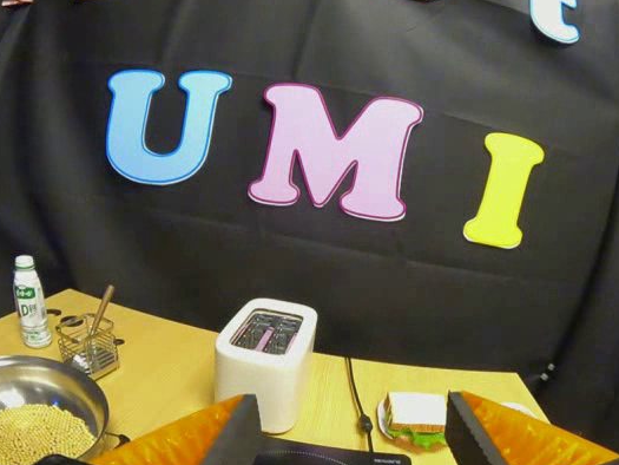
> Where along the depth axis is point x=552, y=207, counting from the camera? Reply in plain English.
The camera depth at point x=552, y=207 is 85.2 centimeters.
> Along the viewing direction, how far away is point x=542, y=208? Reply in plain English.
The camera depth at point x=542, y=208 is 85.5 centimeters.
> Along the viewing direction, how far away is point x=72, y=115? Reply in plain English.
The picture puts point x=72, y=115 at a depth of 83.8 centimeters.
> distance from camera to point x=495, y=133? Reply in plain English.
Measured from the camera, point x=495, y=133 is 83.8 centimeters away.
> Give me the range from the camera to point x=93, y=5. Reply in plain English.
In this image, the depth of point x=93, y=5 is roughly 77.1 centimeters.
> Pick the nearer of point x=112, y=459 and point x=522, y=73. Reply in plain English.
Measured from the camera, the closer of point x=112, y=459 and point x=522, y=73 is point x=112, y=459.
